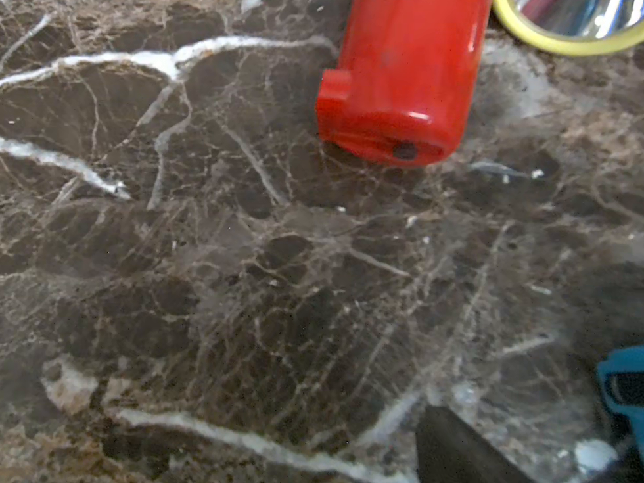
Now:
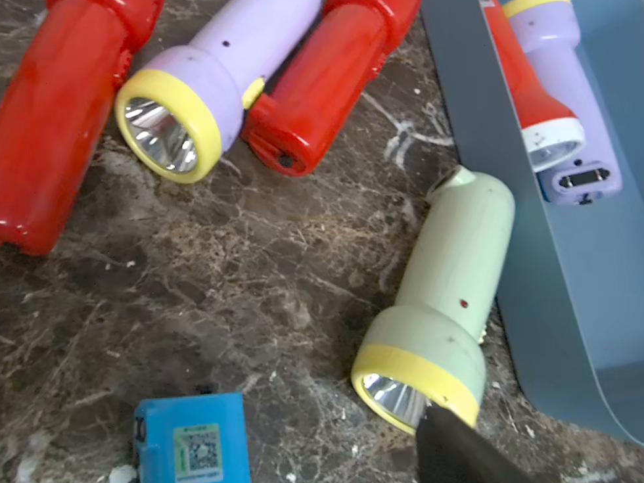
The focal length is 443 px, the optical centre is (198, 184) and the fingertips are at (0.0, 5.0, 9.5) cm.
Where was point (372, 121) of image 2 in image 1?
out of view
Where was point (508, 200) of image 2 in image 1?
out of view
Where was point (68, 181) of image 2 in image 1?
[466, 60]
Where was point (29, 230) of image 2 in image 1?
[441, 121]
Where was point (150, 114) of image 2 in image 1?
out of view
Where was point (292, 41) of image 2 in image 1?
out of view
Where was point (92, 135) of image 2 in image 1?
[484, 0]
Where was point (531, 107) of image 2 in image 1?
out of view
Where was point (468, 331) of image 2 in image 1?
out of view
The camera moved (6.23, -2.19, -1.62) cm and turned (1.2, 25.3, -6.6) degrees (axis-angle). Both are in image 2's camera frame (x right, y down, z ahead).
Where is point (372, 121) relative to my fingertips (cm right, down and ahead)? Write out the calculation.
Match in image 1: out of view, so can't triangulate
Depth ≈ 25.1 cm
Right of the camera ≈ 9.9 cm
Down from the camera ≈ -3.4 cm
Offset = (right, down, depth) - fingertips = (9.9, -3.4, 25.1) - (0.0, 5.0, 9.5) = (9.9, -8.4, 15.6) cm
Would closing now pinch that exact spot? no
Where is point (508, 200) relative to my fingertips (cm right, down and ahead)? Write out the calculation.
Match in image 1: out of view, so can't triangulate
Depth ≈ 21.9 cm
Right of the camera = (x - centre x) * depth / focal length = (508 - 198) * 21.9 / 443 = 15.3 cm
Down from the camera = (y - centre y) * depth / focal length = (200 - 184) * 21.9 / 443 = 0.8 cm
Offset = (right, down, depth) - fingertips = (15.3, 0.8, 21.9) - (0.0, 5.0, 9.5) = (15.3, -4.2, 12.4) cm
Would closing now pinch that exact spot? no
